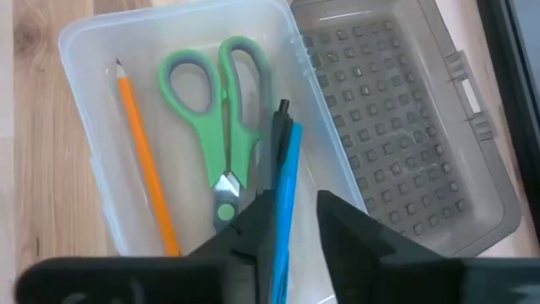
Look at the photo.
(1) What's the vertical misalignment between the gripper heading and the orange pencil @ (162,215), seen in the wrist cam?
Solution: Down 3.5 cm.
(2) The orange pencil @ (162,215) sits on which side of the fingers, left or right?
Solution: Left.
(3) For alignment with the scissors @ (228,171), is a left correction of the hand required?
Solution: Yes.
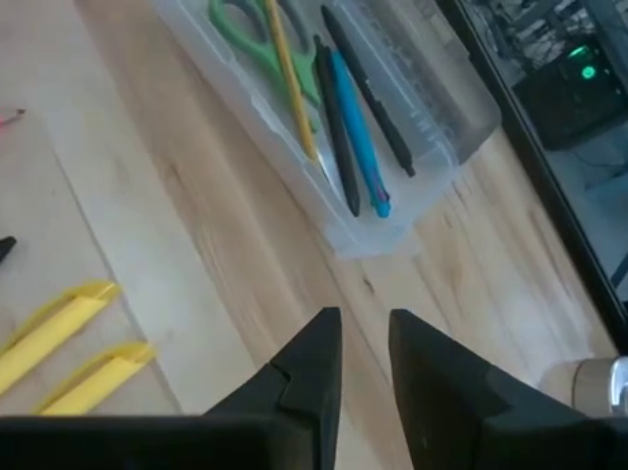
(4) What's the vertical misalignment between the gripper heading and the blue pen @ (352,114), seen in the wrist cam?
Solution: Up 3.5 cm.
(5) The yellow highlighter @ (106,373) sits on which side of the fingers, left or right?
Solution: Left.
(6) For alignment with the yellow pencil @ (278,36), is a left correction of the hand required?
Solution: Yes.
